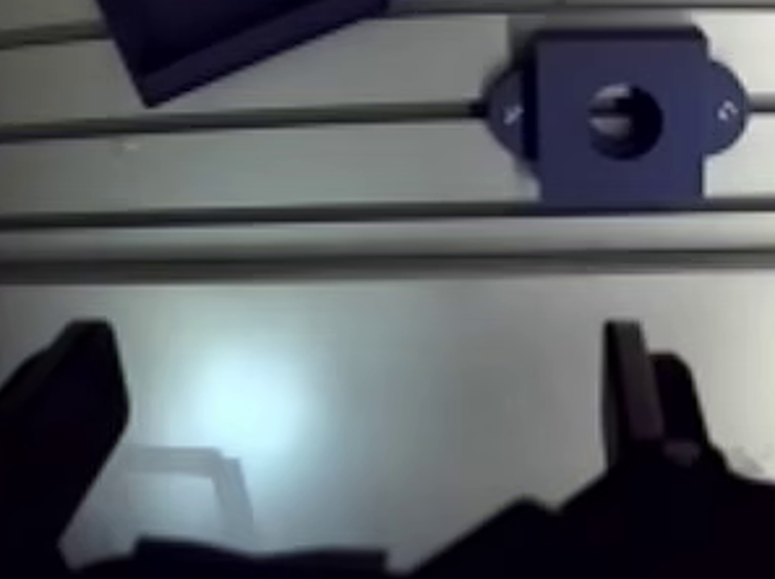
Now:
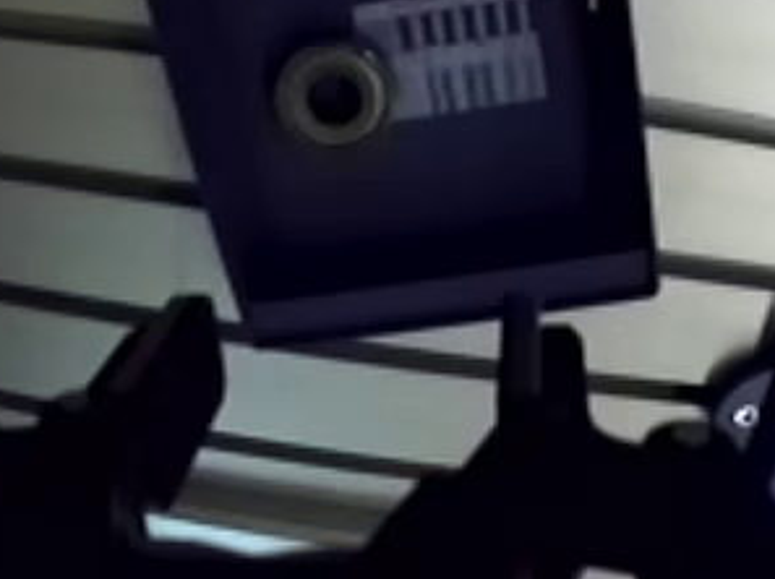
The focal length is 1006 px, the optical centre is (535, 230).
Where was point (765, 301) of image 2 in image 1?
[504, 21]
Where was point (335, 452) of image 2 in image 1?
[239, 214]
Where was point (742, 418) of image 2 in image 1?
[512, 119]
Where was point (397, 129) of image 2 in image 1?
out of view
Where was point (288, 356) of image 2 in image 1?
[188, 134]
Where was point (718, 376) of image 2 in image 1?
[488, 89]
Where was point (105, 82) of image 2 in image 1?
out of view
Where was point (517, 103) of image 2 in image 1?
out of view
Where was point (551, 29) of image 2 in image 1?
out of view
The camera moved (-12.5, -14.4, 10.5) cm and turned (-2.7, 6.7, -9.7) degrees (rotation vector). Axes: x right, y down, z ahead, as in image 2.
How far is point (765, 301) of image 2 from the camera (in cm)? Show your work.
Same point in image 1: (504, 21)
Lens distortion: small
Without the rotation = (504, 21) rotated by (2.7, -6.7, 9.7) degrees = (425, -43)
Disparity in y = -43 − 301 = -344 px
Pixels from centre = -43 − 230 = -273 px
Depth = (focal length × move down − pixels from centre × move ahead) ÷ disparity = (1006 × (-14.4) − (-273) × 10.5) ÷ (-344) = (-14486.4 − (-2866.5)) ÷ (-344) = -11619.9 ÷ (-344) = 33.8 cm
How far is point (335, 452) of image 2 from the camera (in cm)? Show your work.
Same point in image 1: (239, 214)
Lens distortion: too large to triangulate
Estimated depth ≈ 36.3 cm
